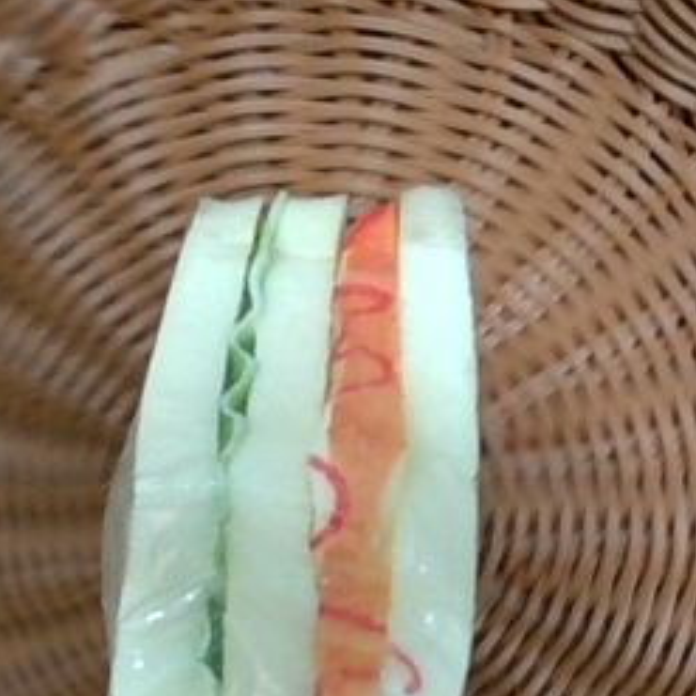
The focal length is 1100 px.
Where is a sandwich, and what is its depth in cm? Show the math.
Location: (294, 657)
Edges: (111, 673), (466, 673)
Size in pixels = 466 - 111 = 355 px
True size: about 4.6 cm
Depth = focal length * true size / size in pixels = 1100 * 4.6 / 355 = 14.3 cm
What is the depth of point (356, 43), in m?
0.226
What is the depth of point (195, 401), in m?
0.155
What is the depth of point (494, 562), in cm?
24.5
